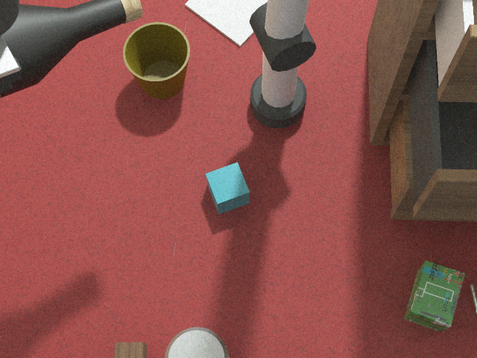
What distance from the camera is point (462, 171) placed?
28.05 inches

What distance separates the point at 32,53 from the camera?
66.5 cm

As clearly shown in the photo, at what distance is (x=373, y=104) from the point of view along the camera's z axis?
3.234ft

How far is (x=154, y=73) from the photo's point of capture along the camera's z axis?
1044mm

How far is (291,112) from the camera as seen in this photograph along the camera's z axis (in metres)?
0.99

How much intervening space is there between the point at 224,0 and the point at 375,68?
241 mm

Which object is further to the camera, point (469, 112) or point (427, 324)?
point (427, 324)

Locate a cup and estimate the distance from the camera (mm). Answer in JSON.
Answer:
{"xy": [158, 58], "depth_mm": 1046}

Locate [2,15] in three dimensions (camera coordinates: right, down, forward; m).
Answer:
(-0.178, -0.123, 0.587)

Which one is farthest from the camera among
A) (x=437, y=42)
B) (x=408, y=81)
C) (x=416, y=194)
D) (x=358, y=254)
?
(x=358, y=254)

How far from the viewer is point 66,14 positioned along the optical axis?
0.69 metres

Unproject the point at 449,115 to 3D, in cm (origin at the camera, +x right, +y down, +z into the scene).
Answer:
(23.2, -6.9, 85.6)

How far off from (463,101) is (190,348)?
1.199 ft

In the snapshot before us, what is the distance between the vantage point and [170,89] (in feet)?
3.29

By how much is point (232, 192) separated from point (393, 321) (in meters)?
0.24

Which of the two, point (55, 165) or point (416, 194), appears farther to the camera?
point (55, 165)

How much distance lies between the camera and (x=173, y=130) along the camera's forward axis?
1.02 metres

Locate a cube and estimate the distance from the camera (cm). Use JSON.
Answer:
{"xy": [228, 188], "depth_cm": 94.6}

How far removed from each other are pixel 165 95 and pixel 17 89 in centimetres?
35.3
